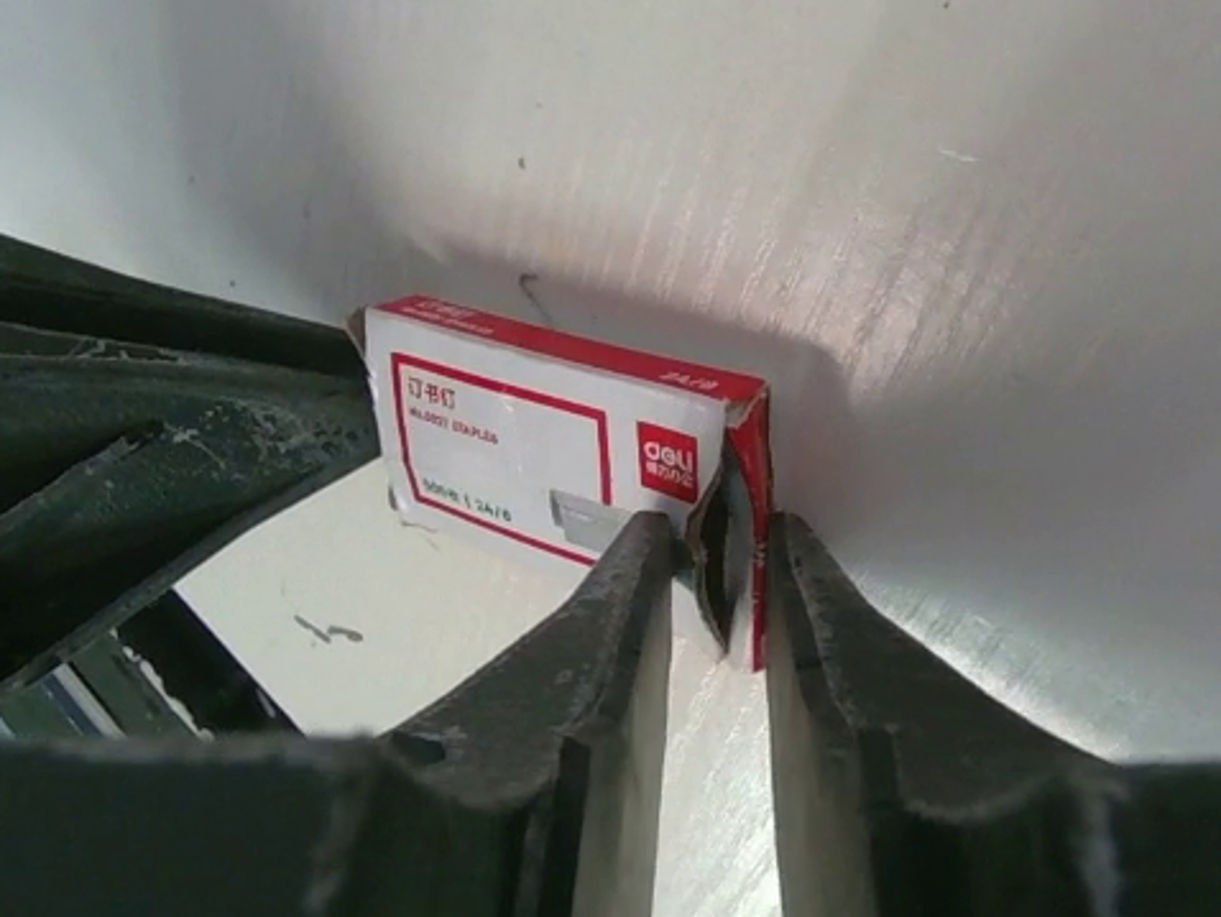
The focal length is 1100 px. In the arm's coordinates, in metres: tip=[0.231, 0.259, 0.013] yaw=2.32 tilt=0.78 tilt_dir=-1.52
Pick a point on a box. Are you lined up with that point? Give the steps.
Box: pixel (558, 432)
Spot straight below the gripper: (716, 533)
Gap right in the picture ≈ -0.024 m
Gap up in the picture ≈ 0.010 m
Picture right, in the arm's axes = (cos(yaw), sin(yaw)) = (cos(2.32), sin(2.32)) = (-0.681, 0.732)
Picture up, in the arm's axes = (-sin(yaw), cos(yaw)) = (-0.732, -0.681)
Move = gap right × picture right + gap up × picture up = -0.024 × (-0.681, 0.732) + 0.010 × (-0.732, -0.681) = (0.009, -0.024) m
Target = tip + move = (0.231, 0.259) + (0.009, -0.024) = (0.240, 0.235) m
Length of the move = √(0.009² + (-0.024)²) = 0.026 m
Lined up (within 0.02 m)? 0.026 ≥ 0.02, so no
